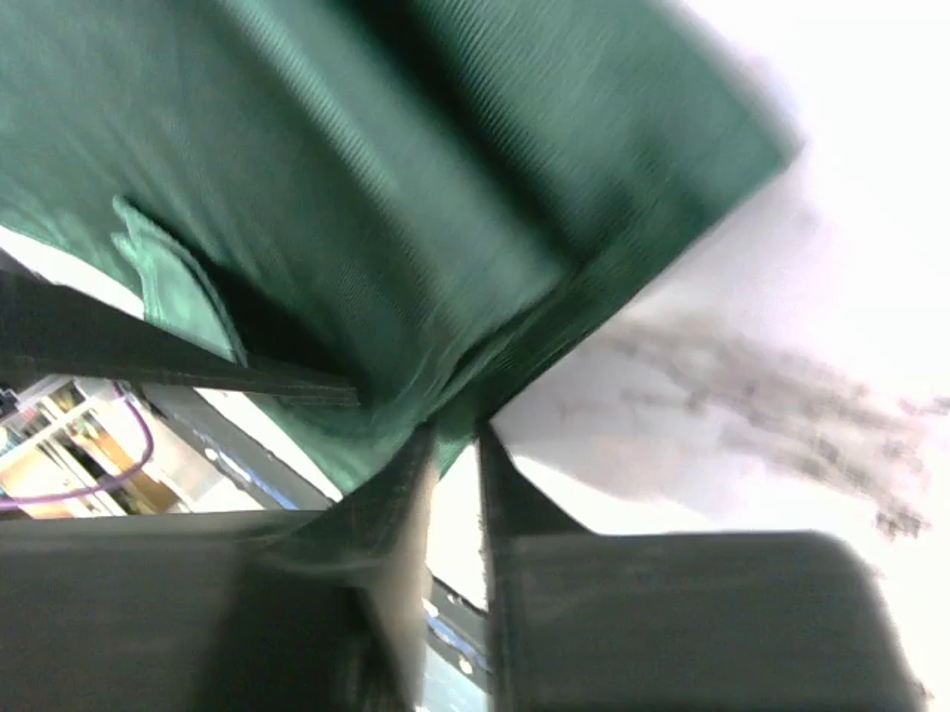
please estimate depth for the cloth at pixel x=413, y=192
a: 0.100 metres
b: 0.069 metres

a

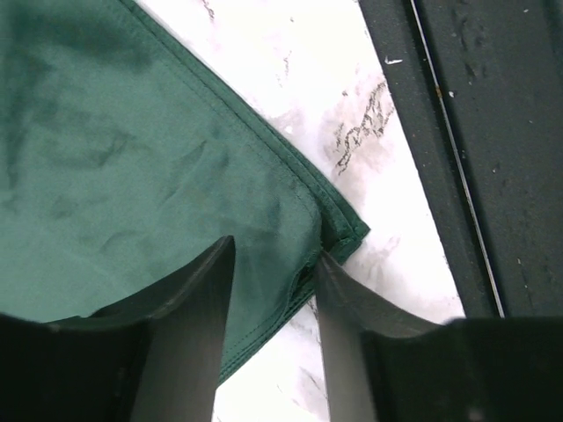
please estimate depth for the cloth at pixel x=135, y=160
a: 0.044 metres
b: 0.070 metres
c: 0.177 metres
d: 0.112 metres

c

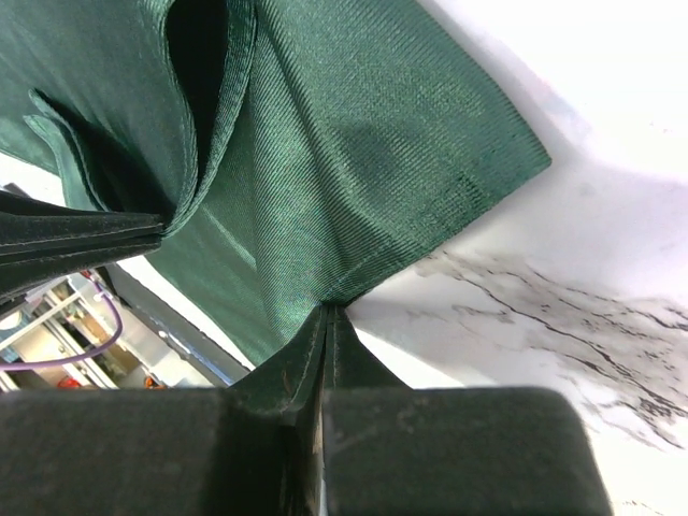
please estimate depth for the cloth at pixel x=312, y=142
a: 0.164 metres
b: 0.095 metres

b

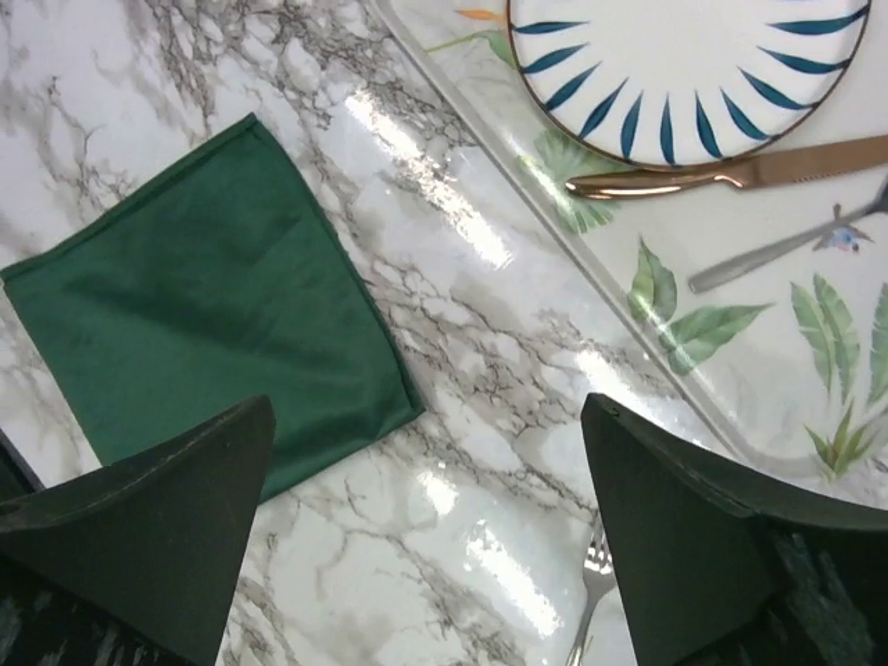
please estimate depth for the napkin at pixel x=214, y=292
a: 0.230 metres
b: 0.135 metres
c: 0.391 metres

c

